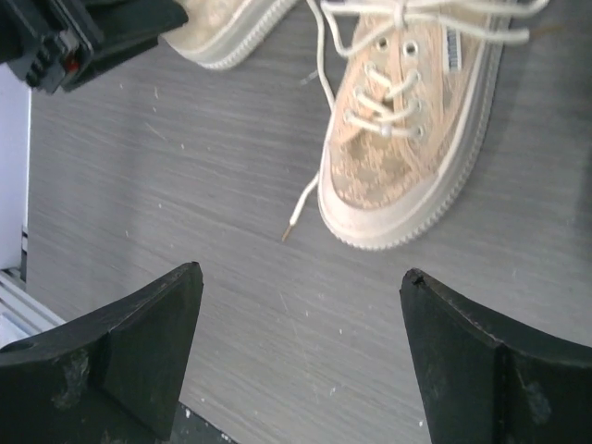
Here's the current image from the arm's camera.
(1) How far are the gripper fingertips from the knot @ column 398, row 22?
[1] 281 mm
[2] 169 mm
Solution: [2]
(2) Which way is the shoe @ column 229, row 27 from the gripper, left or right?
[1] left
[2] right
Solution: [1]
(3) Depth to the shoe @ column 229, row 27, please.
[1] 172 mm
[2] 320 mm
[3] 92 mm
Solution: [2]
